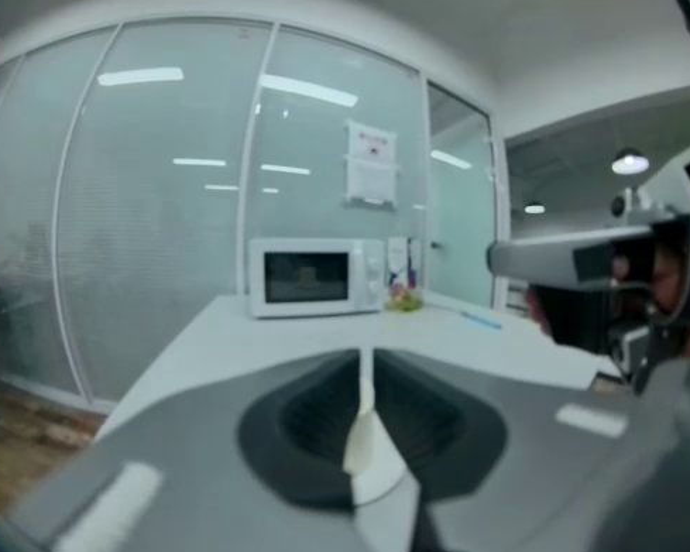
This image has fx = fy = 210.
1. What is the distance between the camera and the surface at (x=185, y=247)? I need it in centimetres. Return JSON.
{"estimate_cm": 86.3}
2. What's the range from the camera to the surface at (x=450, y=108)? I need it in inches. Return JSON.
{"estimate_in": 52.9}
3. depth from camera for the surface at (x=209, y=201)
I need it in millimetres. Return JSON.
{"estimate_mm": 864}
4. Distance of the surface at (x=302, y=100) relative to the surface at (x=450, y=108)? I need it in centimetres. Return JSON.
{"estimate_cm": 132.1}
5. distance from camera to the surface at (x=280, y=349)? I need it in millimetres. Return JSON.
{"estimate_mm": 485}
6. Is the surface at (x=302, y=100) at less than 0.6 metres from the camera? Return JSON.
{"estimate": false}
